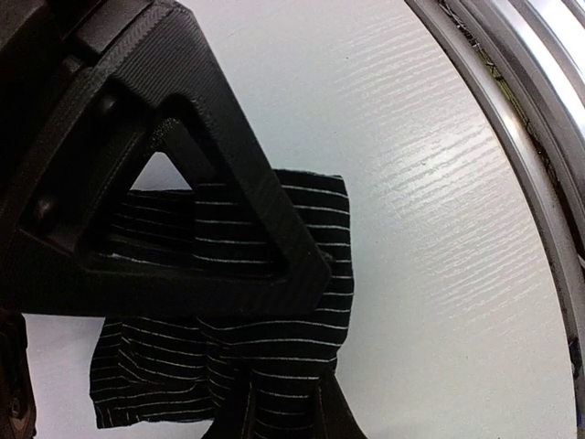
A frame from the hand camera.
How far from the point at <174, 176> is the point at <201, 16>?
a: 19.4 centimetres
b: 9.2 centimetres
b: 9.2 centimetres
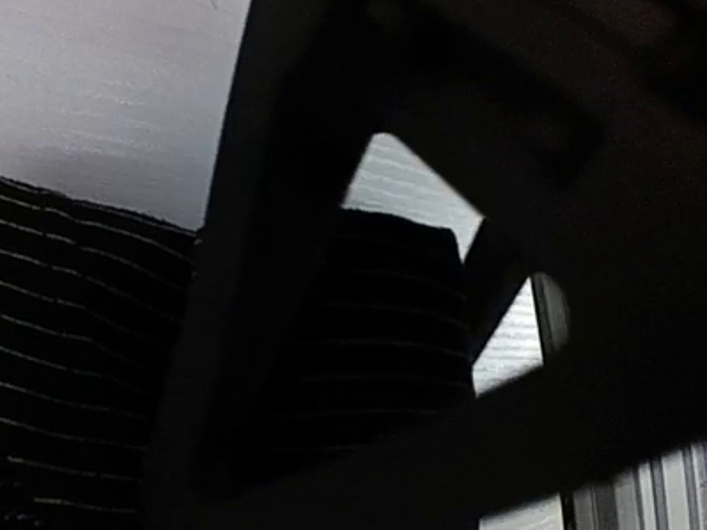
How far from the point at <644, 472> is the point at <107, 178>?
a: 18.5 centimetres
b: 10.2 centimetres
a: 18.5 centimetres
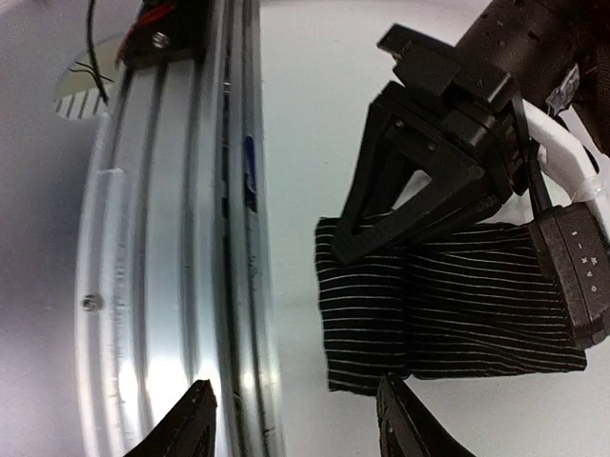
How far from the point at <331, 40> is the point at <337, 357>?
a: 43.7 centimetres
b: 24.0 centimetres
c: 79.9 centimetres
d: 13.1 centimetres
b: 24.0 centimetres
